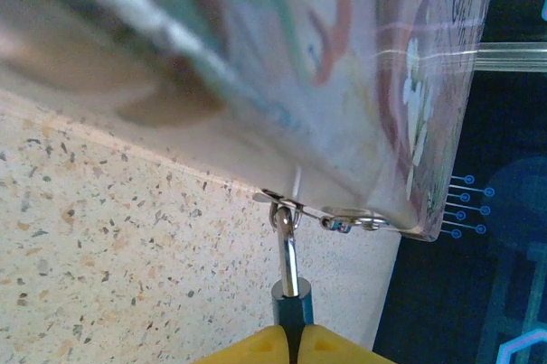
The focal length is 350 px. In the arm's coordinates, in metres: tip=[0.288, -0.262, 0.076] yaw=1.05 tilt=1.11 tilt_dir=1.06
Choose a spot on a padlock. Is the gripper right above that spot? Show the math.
Padlock: at (294, 307)
Where the gripper would land: (122, 276)
Offset right in the picture ≈ 0.001 m
Offset up in the picture ≈ 0.012 m (measured in the arm's xy plane; from this camera angle, the point appears below the landing spot)
Picture right, in the arm's axes = (cos(yaw), sin(yaw)) = (cos(1.05), sin(1.05)) = (0.498, 0.867)
Picture up, in the arm's axes = (-sin(yaw), cos(yaw)) = (-0.867, 0.498)
Move = offset right × picture right + offset up × picture up = 0.001 × (0.498, 0.867) + 0.012 × (-0.867, 0.498) = (-0.010, 0.007) m
Target = tip + move = (0.288, -0.262) + (-0.010, 0.007) = (0.278, -0.255) m
Distance to move = √((-0.010)² + 0.007²) = 0.012 m
Lined up (within 0.02 m)? 0.012 < 0.02, so yes
